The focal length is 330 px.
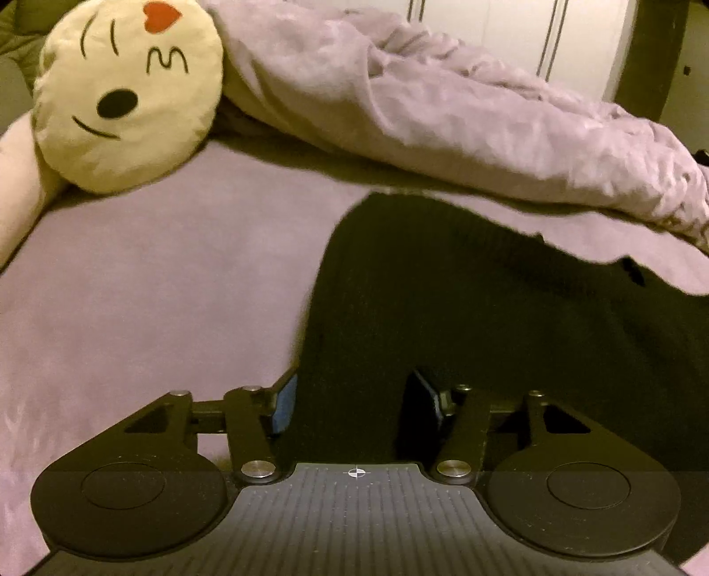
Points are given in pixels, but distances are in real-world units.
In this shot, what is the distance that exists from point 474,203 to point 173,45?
0.41 metres

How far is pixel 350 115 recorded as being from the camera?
11.91 inches

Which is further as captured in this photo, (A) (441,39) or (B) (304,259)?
(A) (441,39)

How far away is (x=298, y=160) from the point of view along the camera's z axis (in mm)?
368

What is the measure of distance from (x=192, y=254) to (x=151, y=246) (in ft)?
0.15

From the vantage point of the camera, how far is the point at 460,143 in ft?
1.01

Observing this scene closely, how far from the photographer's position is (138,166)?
29.5cm

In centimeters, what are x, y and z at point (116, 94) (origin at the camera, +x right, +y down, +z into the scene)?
(-25.9, -21.5, 23.7)

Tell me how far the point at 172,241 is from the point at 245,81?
8.82 inches

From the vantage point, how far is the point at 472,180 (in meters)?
0.34

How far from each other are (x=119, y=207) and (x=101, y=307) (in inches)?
5.83

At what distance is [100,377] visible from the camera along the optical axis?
0.16 m

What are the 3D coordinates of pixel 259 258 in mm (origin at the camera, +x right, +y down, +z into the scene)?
(-75, -27, 250)

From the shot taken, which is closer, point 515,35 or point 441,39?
point 441,39

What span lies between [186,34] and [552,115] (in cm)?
48.0

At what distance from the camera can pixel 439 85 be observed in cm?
33.9

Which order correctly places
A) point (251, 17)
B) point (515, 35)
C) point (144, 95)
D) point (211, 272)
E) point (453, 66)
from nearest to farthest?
point (211, 272) < point (144, 95) < point (251, 17) < point (453, 66) < point (515, 35)

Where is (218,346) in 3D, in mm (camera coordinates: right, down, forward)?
(-85, 33, 192)

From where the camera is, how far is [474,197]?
347mm

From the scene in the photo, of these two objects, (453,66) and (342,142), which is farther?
(453,66)

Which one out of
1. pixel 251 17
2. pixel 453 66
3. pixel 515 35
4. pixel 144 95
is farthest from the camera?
pixel 515 35

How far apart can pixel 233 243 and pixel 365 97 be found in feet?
0.63

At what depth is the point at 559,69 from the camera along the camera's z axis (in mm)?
1306
